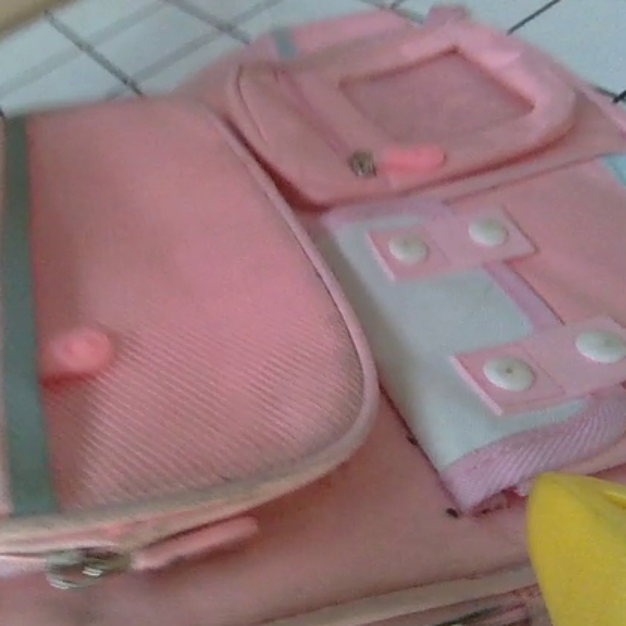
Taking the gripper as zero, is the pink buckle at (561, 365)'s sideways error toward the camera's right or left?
Right
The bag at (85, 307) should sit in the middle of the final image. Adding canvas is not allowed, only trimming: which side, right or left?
Right
